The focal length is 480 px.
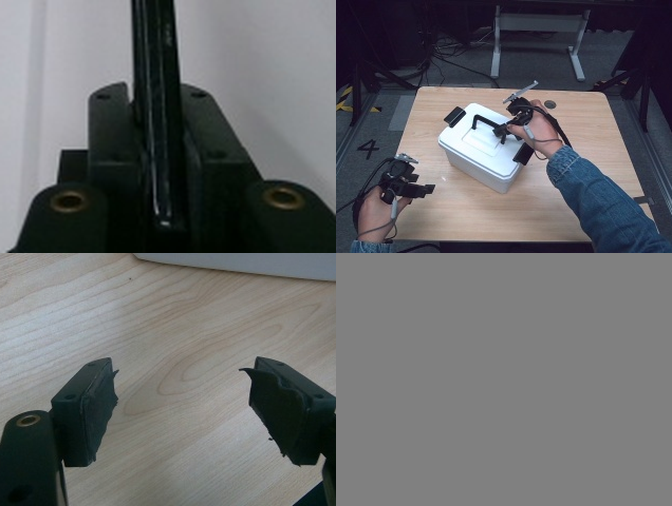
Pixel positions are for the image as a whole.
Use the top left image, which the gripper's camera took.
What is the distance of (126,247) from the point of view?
0.078 m

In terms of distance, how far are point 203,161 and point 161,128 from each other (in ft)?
0.043

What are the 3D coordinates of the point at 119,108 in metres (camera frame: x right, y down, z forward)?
(-0.010, -0.004, 0.097)

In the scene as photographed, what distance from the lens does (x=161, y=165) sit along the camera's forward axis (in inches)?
3.31

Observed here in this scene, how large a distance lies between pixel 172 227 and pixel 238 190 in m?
0.013

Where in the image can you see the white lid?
(302, 12)

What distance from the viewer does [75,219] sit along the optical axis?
6.7 cm

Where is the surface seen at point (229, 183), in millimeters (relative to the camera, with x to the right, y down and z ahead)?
(9, 9, 77)

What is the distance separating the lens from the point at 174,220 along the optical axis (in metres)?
0.081

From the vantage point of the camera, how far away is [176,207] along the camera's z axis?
0.082 meters

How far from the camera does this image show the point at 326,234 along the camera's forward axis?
2.62 inches

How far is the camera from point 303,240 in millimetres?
65

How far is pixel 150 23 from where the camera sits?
3.65 inches
